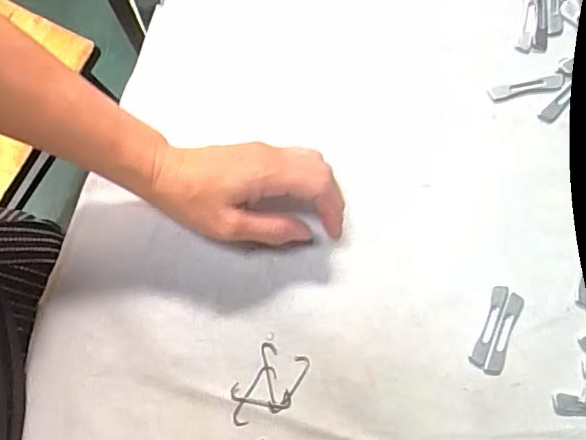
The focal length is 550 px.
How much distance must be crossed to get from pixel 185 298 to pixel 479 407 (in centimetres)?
21.8

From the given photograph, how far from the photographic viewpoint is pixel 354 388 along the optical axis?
1.238 feet

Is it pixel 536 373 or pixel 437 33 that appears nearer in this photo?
pixel 536 373

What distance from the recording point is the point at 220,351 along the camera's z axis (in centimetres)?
38.6

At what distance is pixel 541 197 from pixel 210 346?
265 mm

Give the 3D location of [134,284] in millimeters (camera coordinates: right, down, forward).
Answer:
(-115, 46, 396)

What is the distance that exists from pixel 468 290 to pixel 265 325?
0.482 feet

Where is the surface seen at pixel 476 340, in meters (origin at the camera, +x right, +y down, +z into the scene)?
(0.128, 0.084, 0.383)

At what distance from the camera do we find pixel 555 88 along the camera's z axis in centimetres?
42.1

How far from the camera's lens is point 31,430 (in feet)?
1.223

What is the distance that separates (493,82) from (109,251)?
0.318 meters

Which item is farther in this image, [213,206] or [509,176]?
[509,176]

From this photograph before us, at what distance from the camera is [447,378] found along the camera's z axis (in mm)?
378

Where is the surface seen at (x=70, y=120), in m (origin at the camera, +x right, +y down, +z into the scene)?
(-0.126, -0.056, 0.309)

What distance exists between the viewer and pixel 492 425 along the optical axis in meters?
0.371

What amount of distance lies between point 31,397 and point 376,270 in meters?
0.257

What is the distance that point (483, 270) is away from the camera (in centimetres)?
39.2

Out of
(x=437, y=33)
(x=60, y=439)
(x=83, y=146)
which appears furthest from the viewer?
(x=437, y=33)

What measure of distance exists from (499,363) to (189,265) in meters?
0.230

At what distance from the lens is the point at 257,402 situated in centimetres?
37.7

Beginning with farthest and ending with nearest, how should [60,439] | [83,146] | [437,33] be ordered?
[437,33]
[60,439]
[83,146]

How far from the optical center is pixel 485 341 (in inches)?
15.03

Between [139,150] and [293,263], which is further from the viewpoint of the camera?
[293,263]
